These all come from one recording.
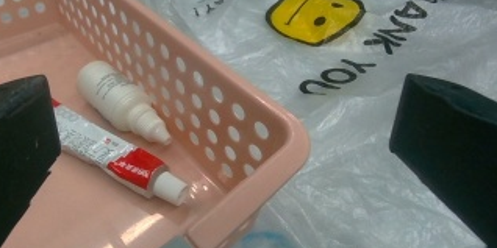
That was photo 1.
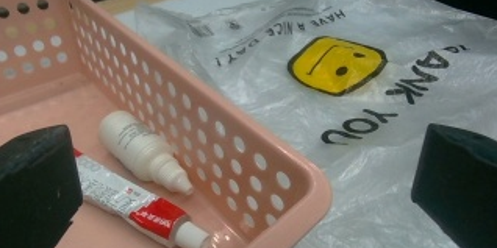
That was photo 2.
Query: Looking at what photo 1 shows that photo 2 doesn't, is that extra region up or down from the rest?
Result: Down
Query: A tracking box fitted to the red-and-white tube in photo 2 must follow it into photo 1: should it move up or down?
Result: Up
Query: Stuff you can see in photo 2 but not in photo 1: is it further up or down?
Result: Up
